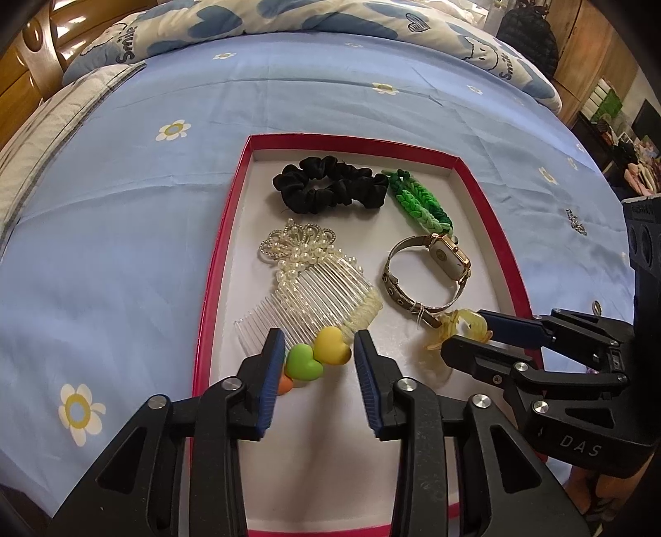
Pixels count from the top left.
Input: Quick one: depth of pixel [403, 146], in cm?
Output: approx. 21.6 centimeters
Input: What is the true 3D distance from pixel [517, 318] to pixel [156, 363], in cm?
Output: approx. 22.8 centimeters
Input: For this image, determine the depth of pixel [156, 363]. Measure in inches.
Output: approx. 5.0 inches
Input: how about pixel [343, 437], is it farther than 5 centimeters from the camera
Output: yes
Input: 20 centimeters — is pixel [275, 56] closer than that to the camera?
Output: no
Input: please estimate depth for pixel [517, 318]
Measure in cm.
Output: approx. 12.4 centimeters
